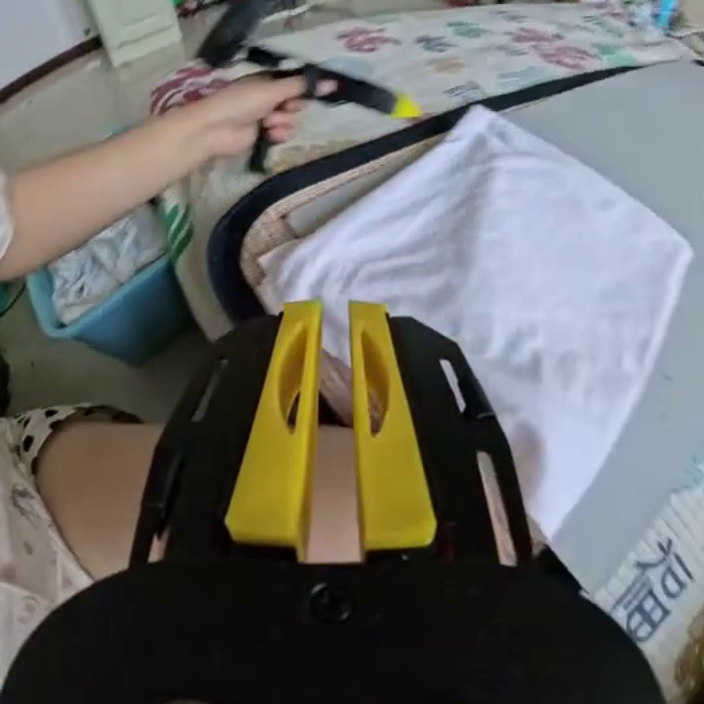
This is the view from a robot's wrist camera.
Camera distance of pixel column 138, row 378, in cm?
About 147.0 centimetres from the camera.

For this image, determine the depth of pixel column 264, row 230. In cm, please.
65.0 centimetres from the camera.

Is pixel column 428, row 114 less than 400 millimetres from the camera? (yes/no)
no

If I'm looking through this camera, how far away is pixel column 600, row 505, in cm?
Roughly 44.1 centimetres from the viewpoint.

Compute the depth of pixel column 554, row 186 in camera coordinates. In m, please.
Maybe 0.622 metres.

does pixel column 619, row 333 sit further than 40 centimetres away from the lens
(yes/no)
yes

